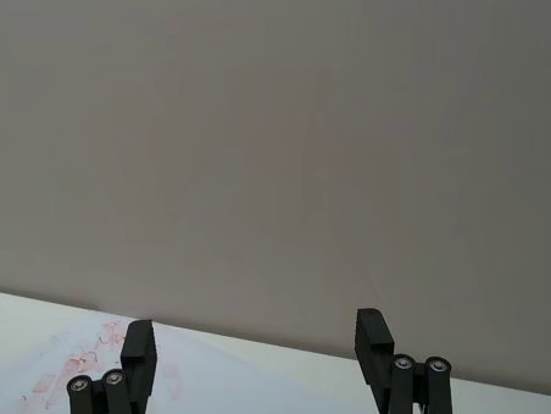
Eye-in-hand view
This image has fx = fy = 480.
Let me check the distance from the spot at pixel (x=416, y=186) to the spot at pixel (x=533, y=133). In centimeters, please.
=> 8.5cm
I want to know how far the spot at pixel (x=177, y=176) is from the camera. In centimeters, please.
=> 39.7cm
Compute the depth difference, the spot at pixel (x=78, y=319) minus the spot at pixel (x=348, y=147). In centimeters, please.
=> 8.0cm
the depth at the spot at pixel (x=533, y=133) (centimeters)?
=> 34.0cm
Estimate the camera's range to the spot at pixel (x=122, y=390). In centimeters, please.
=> 13.3cm
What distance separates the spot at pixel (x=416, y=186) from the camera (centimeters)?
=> 36.8cm
